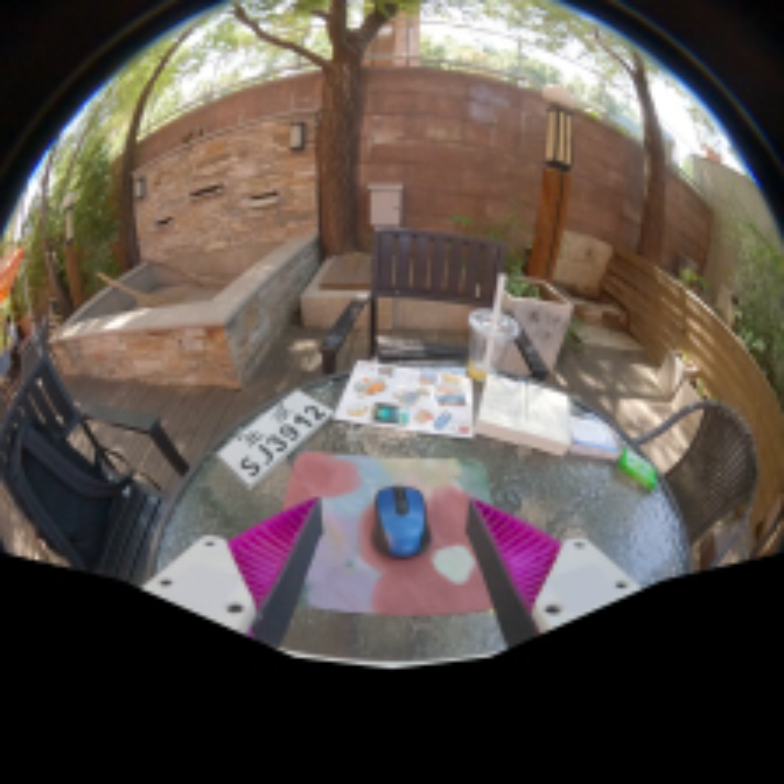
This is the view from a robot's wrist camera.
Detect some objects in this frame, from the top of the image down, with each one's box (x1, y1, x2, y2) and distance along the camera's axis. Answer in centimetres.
black chair: [322, 228, 550, 382], 104.1 cm
white planter: [504, 276, 574, 371], 154.1 cm
clear plastic cup: [469, 308, 518, 382], 49.5 cm
sticker sheet: [336, 360, 472, 438], 49.6 cm
white book: [476, 374, 570, 455], 44.5 cm
white book: [570, 413, 623, 462], 41.9 cm
green plastic package: [620, 448, 658, 490], 36.5 cm
colorful mouse pad: [284, 452, 494, 616], 28.0 cm
blue computer mouse: [371, 486, 430, 556], 30.6 cm

